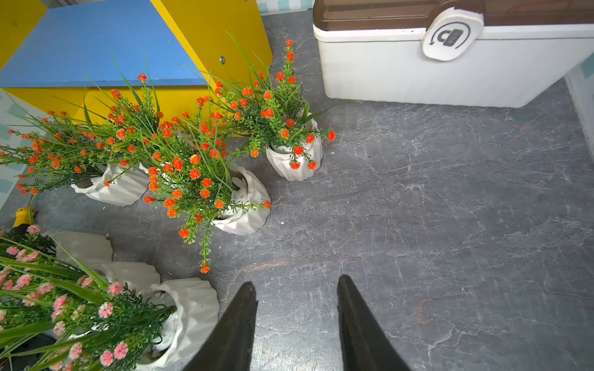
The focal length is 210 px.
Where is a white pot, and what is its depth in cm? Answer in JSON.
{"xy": [126, 188], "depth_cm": 38.2}
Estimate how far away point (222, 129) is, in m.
0.24
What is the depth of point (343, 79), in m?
0.34
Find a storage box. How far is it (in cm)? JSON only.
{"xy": [376, 65], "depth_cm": 30.5}
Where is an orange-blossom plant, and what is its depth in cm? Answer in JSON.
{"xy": [264, 108], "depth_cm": 23.1}
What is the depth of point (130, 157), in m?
0.27
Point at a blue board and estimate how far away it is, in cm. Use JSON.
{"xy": [71, 44], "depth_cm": 39.4}
